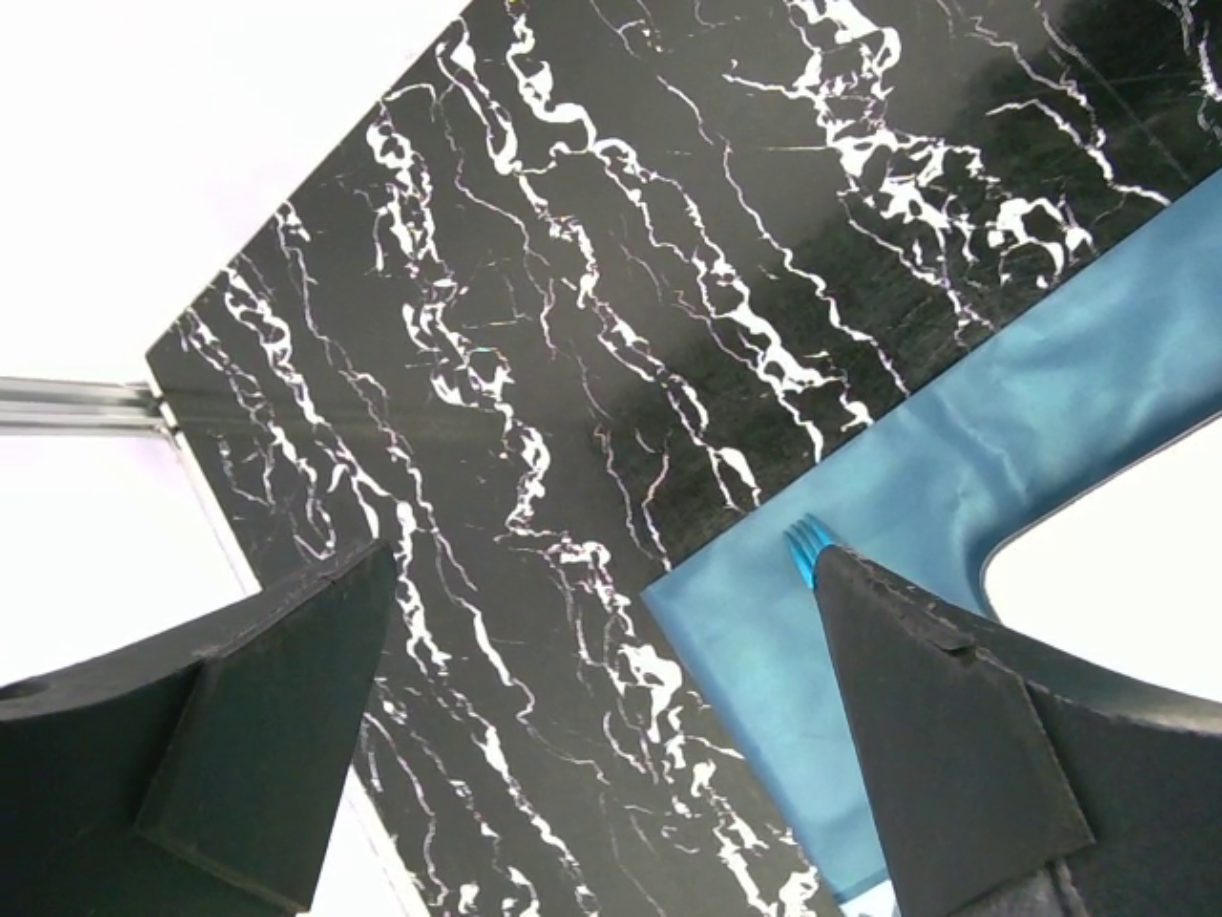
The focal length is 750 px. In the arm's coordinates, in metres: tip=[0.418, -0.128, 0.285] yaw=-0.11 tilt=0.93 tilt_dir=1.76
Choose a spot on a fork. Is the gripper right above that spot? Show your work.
Fork: at (808, 535)
Where the gripper would land: (794, 507)
Offset right in the picture ~ 0.008 m
Offset up in the picture ~ -0.014 m
Picture right, in the arm's axes = (cos(yaw), sin(yaw)) = (cos(-0.11), sin(-0.11)) = (0.994, -0.110)
Picture up, in the arm's axes = (-sin(yaw), cos(yaw)) = (0.110, 0.994)
Move = offset right * picture right + offset up * picture up = 0.008 * (0.994, -0.110) + (-0.014) * (0.110, 0.994) = (0.006, -0.015) m
New position = tip + move = (0.418, -0.128) + (0.006, -0.015) = (0.424, -0.143) m
Length of the move = sqrt(0.006**2 + (-0.015)**2) = 0.016 m
Lined up (within 0.02 m)? 0.016 < 0.02, so yes
